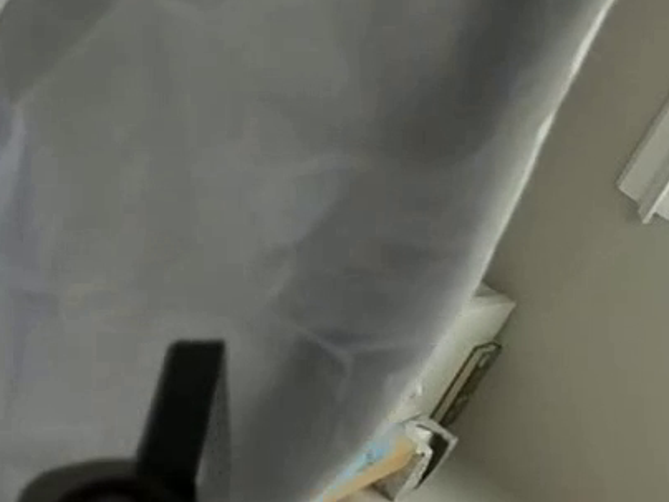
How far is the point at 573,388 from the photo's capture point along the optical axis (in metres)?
3.099

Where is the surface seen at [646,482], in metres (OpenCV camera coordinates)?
(0.758, 0.564, 2.964)

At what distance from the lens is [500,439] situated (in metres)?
3.236

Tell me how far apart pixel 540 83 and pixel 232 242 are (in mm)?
53

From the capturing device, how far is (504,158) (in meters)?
0.178

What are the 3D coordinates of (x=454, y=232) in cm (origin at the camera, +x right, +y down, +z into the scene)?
(1.8, -0.3, 18.0)

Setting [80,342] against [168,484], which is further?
[80,342]

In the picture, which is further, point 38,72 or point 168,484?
point 38,72

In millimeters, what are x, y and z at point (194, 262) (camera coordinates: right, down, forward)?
(-22, 2, 190)

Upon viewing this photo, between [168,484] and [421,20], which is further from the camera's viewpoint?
[421,20]

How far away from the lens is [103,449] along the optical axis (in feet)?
0.662

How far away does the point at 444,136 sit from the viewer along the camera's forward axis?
177 mm

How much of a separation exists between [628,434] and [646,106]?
31.65 inches

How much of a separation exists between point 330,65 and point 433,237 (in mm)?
30

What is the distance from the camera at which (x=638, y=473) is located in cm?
297.8

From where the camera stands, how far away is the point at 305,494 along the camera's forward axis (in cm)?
19.5

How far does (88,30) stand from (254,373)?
5.9 centimetres

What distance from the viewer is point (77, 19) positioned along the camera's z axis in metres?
0.188

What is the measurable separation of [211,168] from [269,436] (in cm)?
4.3

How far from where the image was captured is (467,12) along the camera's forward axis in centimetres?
17.5
